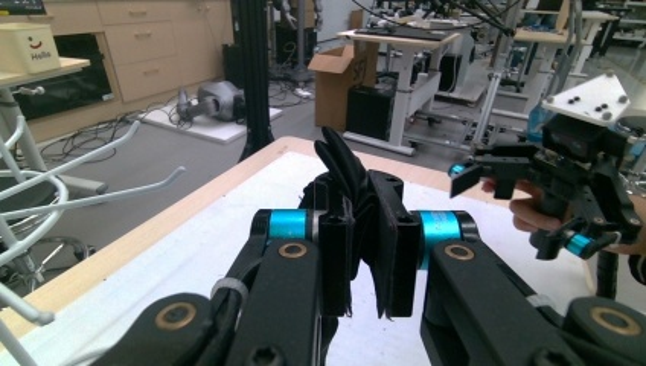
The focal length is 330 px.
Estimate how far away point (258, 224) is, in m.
0.086
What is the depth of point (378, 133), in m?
2.233
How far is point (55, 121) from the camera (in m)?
2.166
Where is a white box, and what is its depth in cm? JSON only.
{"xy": [29, 52], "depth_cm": 113.5}
